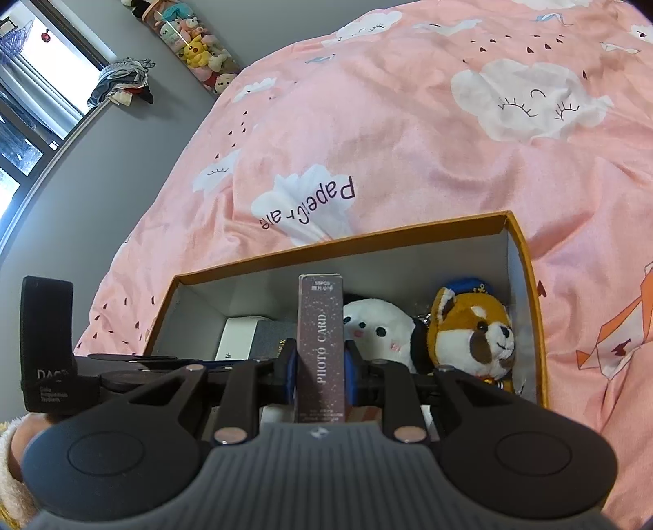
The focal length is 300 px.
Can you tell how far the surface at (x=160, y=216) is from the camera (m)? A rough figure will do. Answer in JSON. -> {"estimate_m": 0.59}
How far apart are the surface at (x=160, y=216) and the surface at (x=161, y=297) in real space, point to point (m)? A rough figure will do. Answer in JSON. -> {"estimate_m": 0.23}
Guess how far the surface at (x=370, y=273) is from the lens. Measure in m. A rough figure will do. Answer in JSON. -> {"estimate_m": 0.21}
